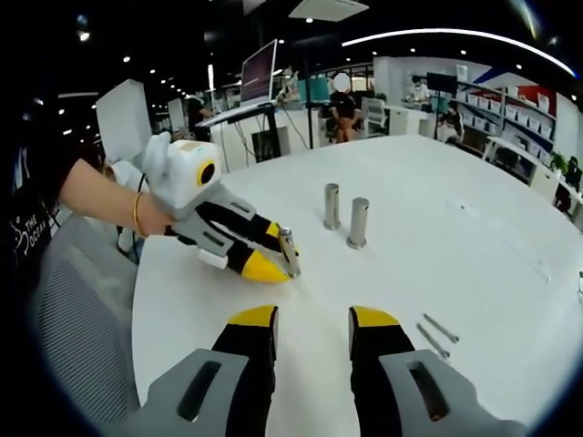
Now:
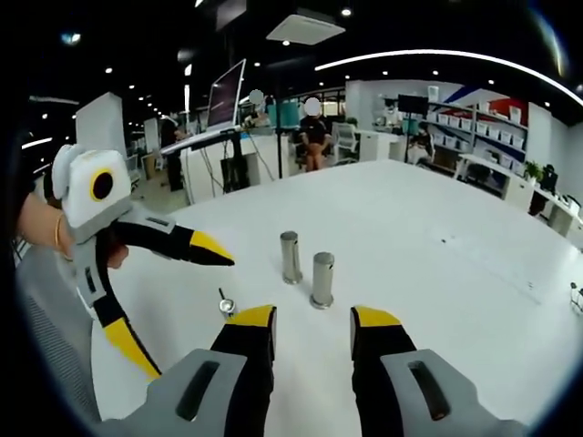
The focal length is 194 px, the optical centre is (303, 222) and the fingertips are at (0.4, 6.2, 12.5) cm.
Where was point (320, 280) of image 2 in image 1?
[356, 222]
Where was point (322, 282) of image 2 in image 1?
[358, 223]
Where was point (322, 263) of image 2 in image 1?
[359, 204]
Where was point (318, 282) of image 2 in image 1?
[355, 224]
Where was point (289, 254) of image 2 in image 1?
[331, 203]
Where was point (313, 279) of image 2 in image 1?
[351, 222]
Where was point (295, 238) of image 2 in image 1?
[337, 188]
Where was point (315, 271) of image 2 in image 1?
[353, 214]
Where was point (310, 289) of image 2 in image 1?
[347, 231]
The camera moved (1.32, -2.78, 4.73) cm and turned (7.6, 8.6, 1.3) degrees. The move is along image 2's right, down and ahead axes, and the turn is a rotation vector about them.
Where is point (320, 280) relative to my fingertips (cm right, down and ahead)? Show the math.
Match in image 1: (356, 222)
Lens distortion: too large to triangulate
Depth ≈ 17.8 cm
Right of the camera ≈ 1.6 cm
Down from the camera ≈ 5.5 cm
Offset = (right, down, depth) - fingertips = (1.6, 5.5, 17.8) - (0.4, 6.2, 12.5) = (1.2, -0.7, 5.3) cm
Would the fingertips close on that exact spot? no
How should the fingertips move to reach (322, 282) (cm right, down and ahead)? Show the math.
Match in image 1: (358, 223)
Lens distortion: too large to triangulate
Depth ≈ 17.8 cm
Right of the camera ≈ 1.8 cm
Down from the camera ≈ 5.7 cm
Offset = (right, down, depth) - fingertips = (1.8, 5.7, 17.8) - (0.4, 6.2, 12.5) = (1.4, -0.5, 5.3) cm
Would the fingertips close on that exact spot? no
